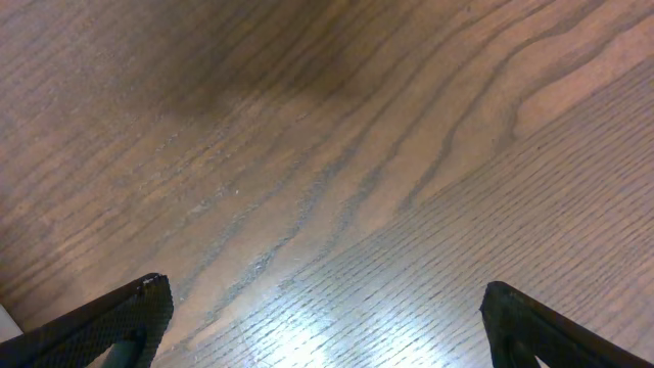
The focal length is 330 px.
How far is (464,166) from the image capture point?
18.6 centimetres

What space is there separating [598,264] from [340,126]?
173mm

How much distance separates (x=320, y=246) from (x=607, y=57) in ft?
0.624

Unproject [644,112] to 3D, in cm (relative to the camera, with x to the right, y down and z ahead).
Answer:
(18.0, -3.9, 18.5)

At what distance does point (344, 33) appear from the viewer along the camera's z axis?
176mm

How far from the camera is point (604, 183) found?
18.9cm

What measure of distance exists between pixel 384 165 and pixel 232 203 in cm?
8.7

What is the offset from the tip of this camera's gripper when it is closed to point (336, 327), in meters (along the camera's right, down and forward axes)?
(0.008, 0.050, 0.100)

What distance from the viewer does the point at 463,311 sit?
19.6 cm

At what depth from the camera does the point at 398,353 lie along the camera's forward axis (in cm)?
19.7

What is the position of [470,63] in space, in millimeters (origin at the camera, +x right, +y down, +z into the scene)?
(80, -65, 180)

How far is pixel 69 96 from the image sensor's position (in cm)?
17.5

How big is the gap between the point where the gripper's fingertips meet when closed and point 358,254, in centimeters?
9.7

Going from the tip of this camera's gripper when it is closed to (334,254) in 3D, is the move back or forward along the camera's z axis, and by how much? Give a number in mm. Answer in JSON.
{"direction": "forward", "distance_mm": 95}

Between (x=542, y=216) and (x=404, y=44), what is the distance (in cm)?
12.6

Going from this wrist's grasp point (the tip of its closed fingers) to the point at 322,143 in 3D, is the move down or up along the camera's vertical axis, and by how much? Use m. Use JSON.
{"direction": "up", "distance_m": 0.056}

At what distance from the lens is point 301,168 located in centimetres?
18.3

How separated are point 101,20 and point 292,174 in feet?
0.419

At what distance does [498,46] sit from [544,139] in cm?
5.8

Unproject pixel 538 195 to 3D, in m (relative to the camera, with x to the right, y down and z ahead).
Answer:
(0.123, 0.008, 0.189)

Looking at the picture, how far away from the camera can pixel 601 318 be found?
0.651ft

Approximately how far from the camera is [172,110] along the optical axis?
0.178 m
